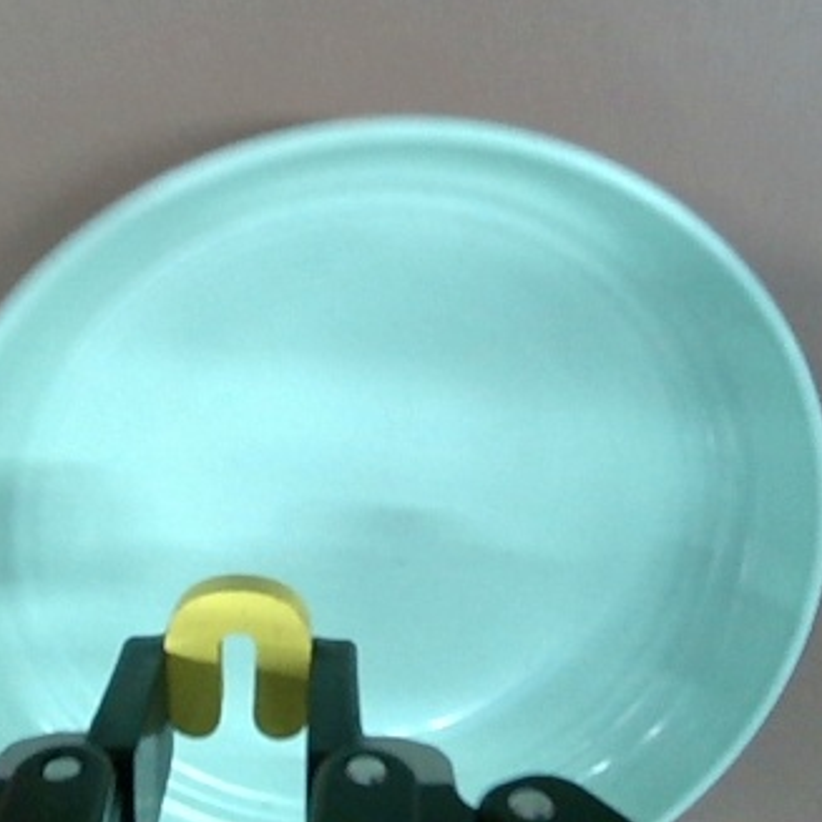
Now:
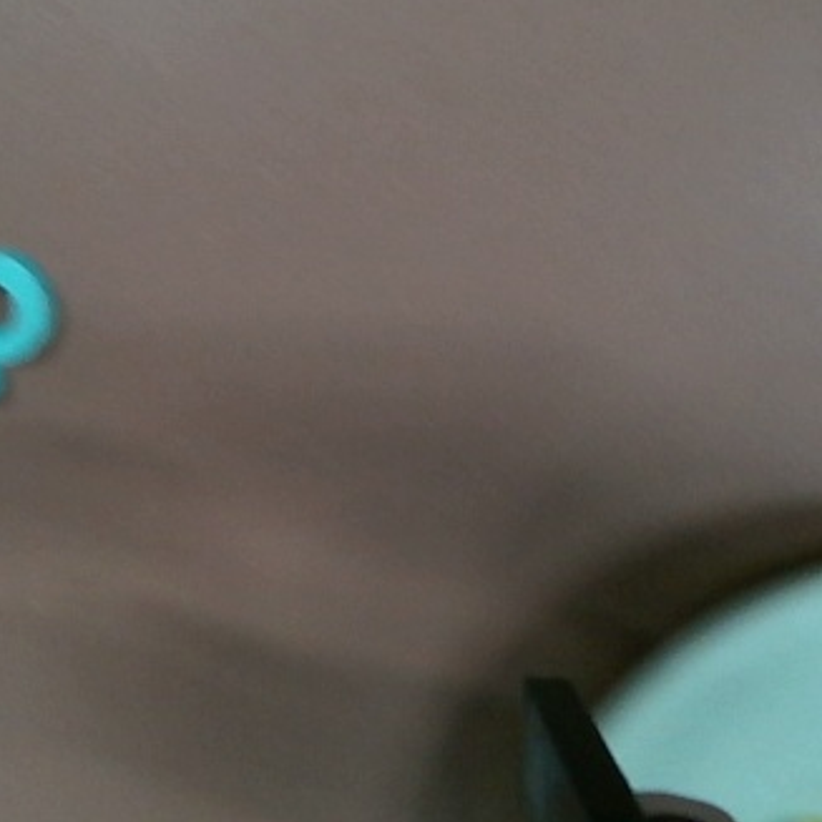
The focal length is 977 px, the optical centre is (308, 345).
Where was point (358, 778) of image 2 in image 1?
out of view
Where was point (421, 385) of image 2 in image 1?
out of view
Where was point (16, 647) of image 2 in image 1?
out of view
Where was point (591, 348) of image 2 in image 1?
out of view
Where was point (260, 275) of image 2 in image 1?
out of view
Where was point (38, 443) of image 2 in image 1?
out of view
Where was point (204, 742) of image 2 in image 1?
out of view
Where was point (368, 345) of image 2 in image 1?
out of view
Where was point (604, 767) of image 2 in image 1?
on the gripper
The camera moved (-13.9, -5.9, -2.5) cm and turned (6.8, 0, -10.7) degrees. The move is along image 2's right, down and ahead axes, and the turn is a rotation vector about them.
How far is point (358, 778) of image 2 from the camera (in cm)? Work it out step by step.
Match in image 1: out of view, so can't triangulate
Depth by eye: about 24.3 cm
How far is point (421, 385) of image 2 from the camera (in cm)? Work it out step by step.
Match in image 1: out of view, so can't triangulate
Depth by eye: about 22.3 cm
